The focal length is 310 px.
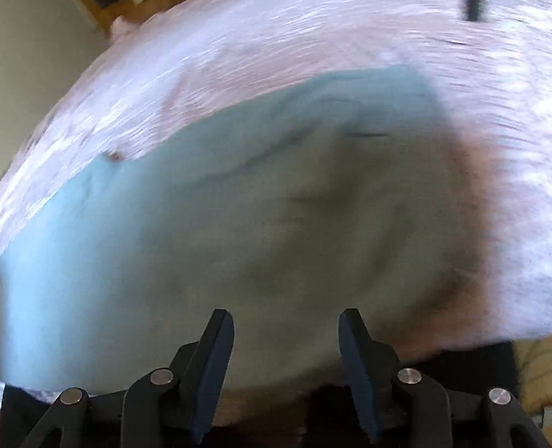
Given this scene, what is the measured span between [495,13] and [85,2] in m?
3.626

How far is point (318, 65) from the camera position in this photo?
0.683 ft

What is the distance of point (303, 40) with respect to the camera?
9.82 inches

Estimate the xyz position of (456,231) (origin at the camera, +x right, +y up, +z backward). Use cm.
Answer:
(6.7, -0.2, -10.2)

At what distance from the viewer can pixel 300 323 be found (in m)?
0.111

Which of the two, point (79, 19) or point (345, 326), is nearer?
point (345, 326)

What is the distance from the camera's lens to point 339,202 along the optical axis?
0.426 feet

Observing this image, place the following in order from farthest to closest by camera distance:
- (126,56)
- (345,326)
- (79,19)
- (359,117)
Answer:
1. (79,19)
2. (126,56)
3. (359,117)
4. (345,326)

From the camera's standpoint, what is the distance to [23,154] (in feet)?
2.135

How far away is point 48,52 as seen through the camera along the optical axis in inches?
71.49

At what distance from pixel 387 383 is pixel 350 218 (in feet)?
0.233

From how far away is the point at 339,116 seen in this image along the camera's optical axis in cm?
15.3

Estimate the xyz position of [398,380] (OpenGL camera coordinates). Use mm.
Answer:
(31, -39, -67)

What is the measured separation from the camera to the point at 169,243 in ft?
0.528

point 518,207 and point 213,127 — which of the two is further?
point 213,127

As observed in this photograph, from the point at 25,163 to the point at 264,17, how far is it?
1.937 feet

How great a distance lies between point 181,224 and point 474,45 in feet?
0.740

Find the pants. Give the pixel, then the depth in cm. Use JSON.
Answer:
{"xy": [211, 227], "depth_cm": 15.3}
